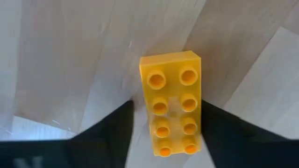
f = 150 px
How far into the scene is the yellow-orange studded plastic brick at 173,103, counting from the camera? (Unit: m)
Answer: 0.084 m.
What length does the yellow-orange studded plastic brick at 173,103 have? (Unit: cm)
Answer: 6.4 cm.
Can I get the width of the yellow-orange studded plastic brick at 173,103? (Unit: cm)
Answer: 3.1 cm.
